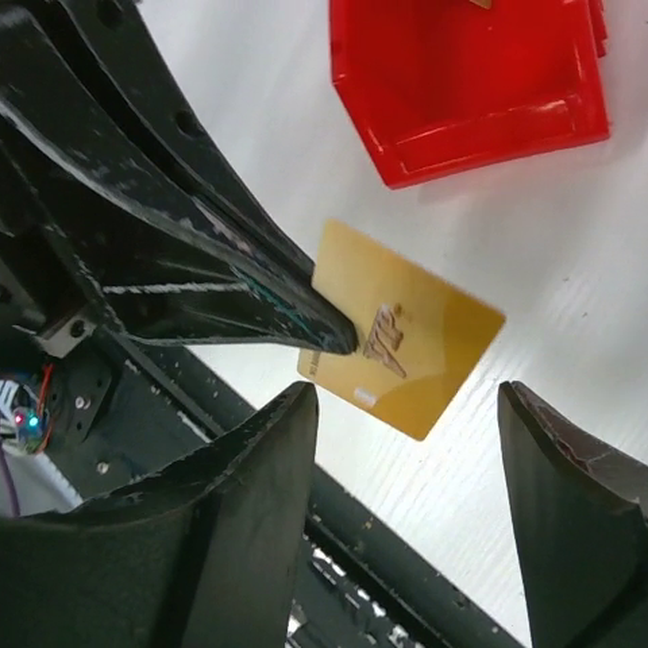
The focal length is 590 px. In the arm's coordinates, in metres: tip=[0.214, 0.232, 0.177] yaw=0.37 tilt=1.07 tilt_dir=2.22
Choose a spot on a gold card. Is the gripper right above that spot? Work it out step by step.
Gold card: at (428, 327)
Spot straight below the gripper: (452, 391)
Error right in the image ~ 0.000 m
Error up in the image ~ 0.018 m
Image right, in the arm's axes = (cos(yaw), sin(yaw)) = (cos(0.37), sin(0.37)) = (0.932, 0.362)
Image up, in the arm's axes = (-sin(yaw), cos(yaw)) = (-0.362, 0.932)
Move = error right * image right + error up * image up = 0.000 * (0.932, 0.362) + 0.018 * (-0.362, 0.932) = (-0.007, 0.017) m
Goal = tip + move = (0.214, 0.232) + (-0.007, 0.017) = (0.207, 0.249) m
Length of the move = sqrt((-0.007)**2 + 0.017**2) = 0.018 m
Lined up (within 0.02 m)? 0.018 < 0.02, so yes
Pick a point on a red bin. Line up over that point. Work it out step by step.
Red bin: at (467, 81)
Spot straight below the gripper: (452, 391)
Error right in the image ~ -0.044 m (measured in the arm's xy plane; from this camera angle, the point appears right of the landing spot)
Error up in the image ~ 0.177 m
Image right, in the arm's axes = (cos(yaw), sin(yaw)) = (cos(0.37), sin(0.37)) = (0.932, 0.362)
Image up, in the arm's axes = (-sin(yaw), cos(yaw)) = (-0.362, 0.932)
Move = error right * image right + error up * image up = -0.044 * (0.932, 0.362) + 0.177 * (-0.362, 0.932) = (-0.105, 0.149) m
Goal = tip + move = (0.214, 0.232) + (-0.105, 0.149) = (0.109, 0.381) m
Length of the move = sqrt((-0.105)**2 + 0.149**2) = 0.182 m
Lined up already (within 0.02 m)? 0.182 >= 0.02, so no
